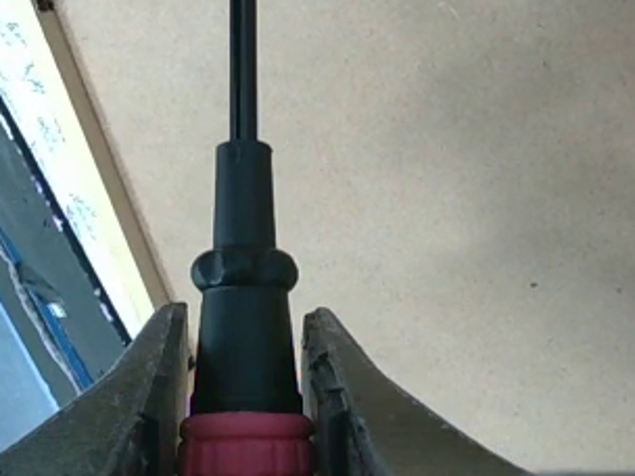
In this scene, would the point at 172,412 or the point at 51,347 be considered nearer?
the point at 172,412

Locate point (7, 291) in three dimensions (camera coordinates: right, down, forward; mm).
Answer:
(-156, 27, 402)

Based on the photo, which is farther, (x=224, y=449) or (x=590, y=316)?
(x=590, y=316)

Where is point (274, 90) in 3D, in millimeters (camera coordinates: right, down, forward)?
(-10, -34, 189)

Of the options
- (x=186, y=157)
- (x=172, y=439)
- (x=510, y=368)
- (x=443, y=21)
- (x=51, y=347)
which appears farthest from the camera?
(x=51, y=347)

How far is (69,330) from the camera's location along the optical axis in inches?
14.67

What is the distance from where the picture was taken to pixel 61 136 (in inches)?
11.59

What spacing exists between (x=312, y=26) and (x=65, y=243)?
0.646 feet

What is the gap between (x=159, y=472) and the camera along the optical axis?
9.1 cm

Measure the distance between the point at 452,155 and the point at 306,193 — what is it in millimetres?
47

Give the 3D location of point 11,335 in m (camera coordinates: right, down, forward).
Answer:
(-0.166, 0.053, 0.432)

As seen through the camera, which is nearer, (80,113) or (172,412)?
(172,412)

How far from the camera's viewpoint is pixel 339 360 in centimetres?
11.7

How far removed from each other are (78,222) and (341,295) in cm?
15.0

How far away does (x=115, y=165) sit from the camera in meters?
0.258

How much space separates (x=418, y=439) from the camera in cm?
8.9

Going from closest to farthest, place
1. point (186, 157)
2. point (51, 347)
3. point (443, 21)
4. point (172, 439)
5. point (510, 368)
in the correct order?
point (172, 439) < point (443, 21) < point (510, 368) < point (186, 157) < point (51, 347)

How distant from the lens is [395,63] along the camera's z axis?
161 millimetres

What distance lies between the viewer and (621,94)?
0.133 m

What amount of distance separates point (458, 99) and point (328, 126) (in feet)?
0.119

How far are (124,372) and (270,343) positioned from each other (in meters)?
0.021

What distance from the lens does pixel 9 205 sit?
356mm

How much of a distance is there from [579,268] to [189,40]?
0.358 feet
